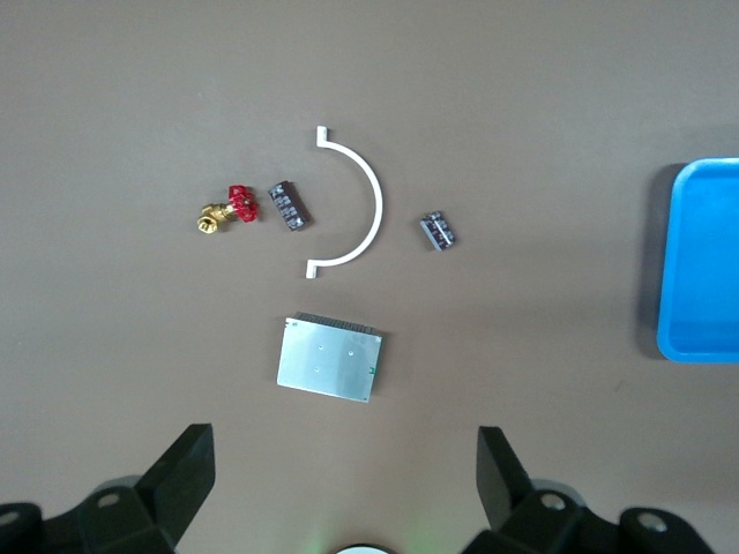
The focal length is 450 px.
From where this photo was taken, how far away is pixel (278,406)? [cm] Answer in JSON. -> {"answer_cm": 66.7}
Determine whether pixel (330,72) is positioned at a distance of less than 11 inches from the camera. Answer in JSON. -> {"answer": false}
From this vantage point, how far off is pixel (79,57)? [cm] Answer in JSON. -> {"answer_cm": 58.4}
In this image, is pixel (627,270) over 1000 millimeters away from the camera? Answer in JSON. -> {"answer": false}
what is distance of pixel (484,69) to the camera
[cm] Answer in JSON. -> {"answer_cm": 56.2}
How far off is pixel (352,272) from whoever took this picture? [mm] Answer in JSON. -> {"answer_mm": 622}
